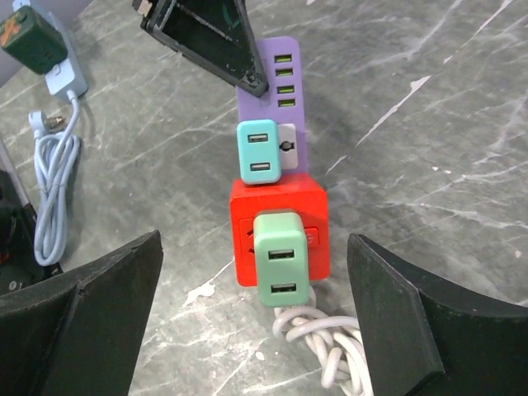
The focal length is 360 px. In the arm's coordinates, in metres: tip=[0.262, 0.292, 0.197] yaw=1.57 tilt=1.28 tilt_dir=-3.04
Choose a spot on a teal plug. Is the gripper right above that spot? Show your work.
Teal plug: pixel (280, 247)
Spot straight below the gripper: (282, 261)
Offset right in the image ≈ 0.001 m
Offset up in the image ≈ 0.007 m
Image right, in the arm's axes = (cos(yaw), sin(yaw)) = (cos(1.57), sin(1.57)) = (0.001, 1.000)
Image up, in the arm's axes = (-sin(yaw), cos(yaw)) = (-1.000, 0.001)
Move = offset right * image right + offset up * image up = 0.001 * (0.001, 1.000) + 0.007 * (-1.000, 0.001) = (-0.007, 0.001) m
New position = tip + move = (0.262, 0.292) + (-0.007, 0.001) = (0.255, 0.293) m
Length of the move = sqrt((-0.007)^2 + 0.001^2) = 0.007 m
Lined up (within 0.02 m)? 0.007 < 0.02, so yes
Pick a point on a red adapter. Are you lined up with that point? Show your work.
Red adapter: pixel (294, 194)
Spot straight below the gripper: (282, 261)
Offset right in the image ≈ 0.003 m
Offset up in the image ≈ 0.044 m
Image right, in the arm's axes = (cos(yaw), sin(yaw)) = (cos(1.57), sin(1.57)) = (0.001, 1.000)
Image up, in the arm's axes = (-sin(yaw), cos(yaw)) = (-1.000, 0.001)
Move = offset right * image right + offset up * image up = 0.003 * (0.001, 1.000) + 0.044 * (-1.000, 0.001) = (-0.044, 0.003) m
New position = tip + move = (0.262, 0.292) + (-0.044, 0.003) = (0.218, 0.295) m
Length of the move = sqrt((-0.044)^2 + 0.003^2) = 0.044 m
Lined up (within 0.02 m)? 0.044 >= 0.02, so no
